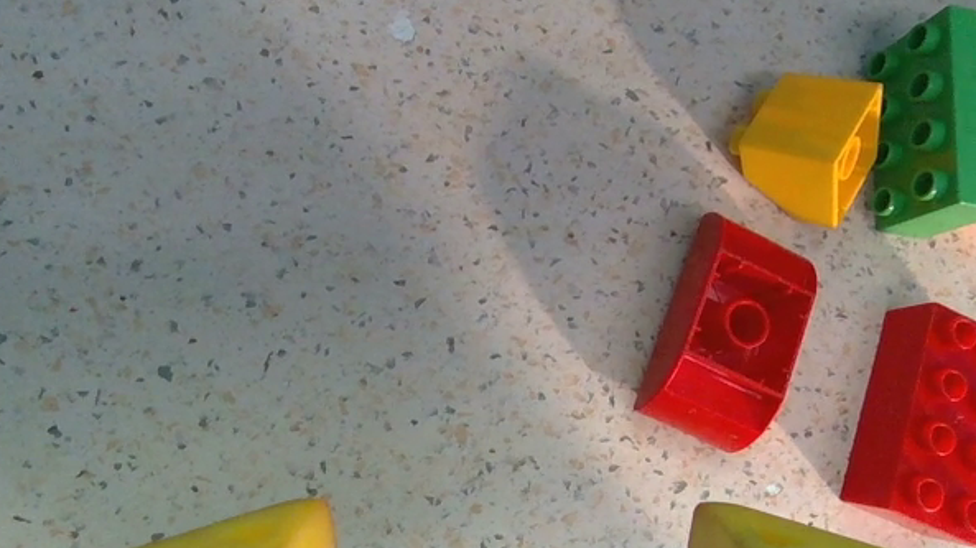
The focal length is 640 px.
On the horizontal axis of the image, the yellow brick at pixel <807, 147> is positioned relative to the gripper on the right.
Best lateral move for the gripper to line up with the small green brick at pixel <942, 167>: right.
